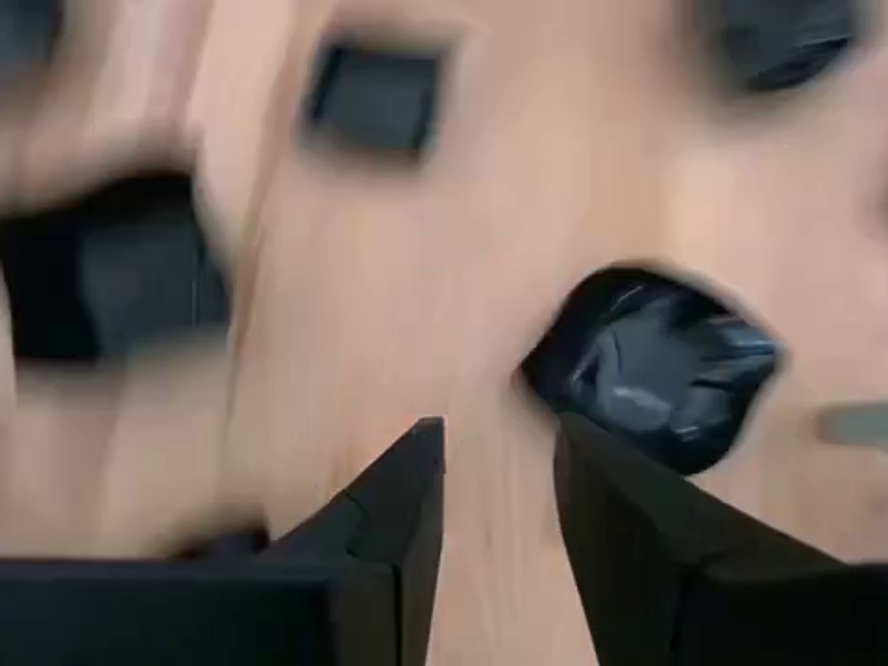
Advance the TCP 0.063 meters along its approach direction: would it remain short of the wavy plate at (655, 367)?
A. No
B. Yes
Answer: B.
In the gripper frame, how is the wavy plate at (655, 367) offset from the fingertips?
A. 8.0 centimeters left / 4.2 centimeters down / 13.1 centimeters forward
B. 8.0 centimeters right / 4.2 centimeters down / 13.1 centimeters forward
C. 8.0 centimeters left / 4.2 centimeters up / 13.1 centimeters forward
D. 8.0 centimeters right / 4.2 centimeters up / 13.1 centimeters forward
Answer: B.
